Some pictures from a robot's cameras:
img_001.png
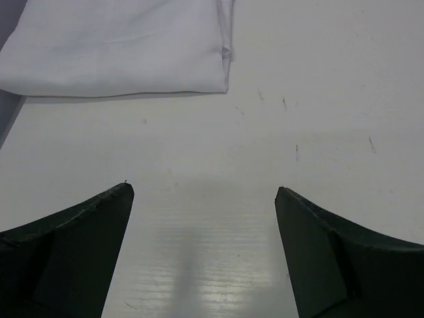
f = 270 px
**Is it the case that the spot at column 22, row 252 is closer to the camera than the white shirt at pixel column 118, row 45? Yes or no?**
Yes.

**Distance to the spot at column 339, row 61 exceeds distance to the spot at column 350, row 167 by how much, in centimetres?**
The spot at column 339, row 61 sits 6.2cm further back.

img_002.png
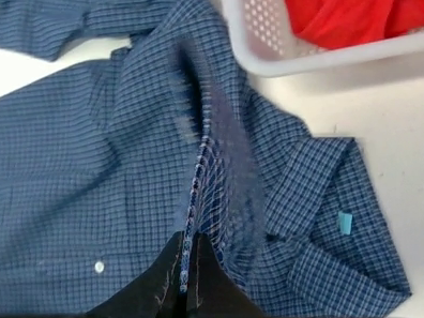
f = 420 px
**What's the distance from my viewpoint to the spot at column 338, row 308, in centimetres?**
38.9cm from the camera.

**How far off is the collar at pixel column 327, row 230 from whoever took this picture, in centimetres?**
Close to 41.9cm.

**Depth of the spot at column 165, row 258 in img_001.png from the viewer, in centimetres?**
Maybe 20.2cm.

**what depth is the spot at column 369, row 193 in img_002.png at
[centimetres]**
Depth: 40.8cm.

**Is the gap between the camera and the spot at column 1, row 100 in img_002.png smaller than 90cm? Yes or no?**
Yes.

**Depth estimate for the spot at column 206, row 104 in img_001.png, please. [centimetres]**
Looks like 27.5cm.

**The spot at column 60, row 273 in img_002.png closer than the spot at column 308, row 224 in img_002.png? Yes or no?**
No.

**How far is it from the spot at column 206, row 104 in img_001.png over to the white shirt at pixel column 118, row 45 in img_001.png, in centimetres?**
It's about 11.7cm.

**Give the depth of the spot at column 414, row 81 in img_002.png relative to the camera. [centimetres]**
The depth is 42.0cm.

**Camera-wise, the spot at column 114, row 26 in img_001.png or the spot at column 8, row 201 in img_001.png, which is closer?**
Looks like the spot at column 8, row 201 in img_001.png.

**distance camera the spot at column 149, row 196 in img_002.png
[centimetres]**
Close to 48.8cm.

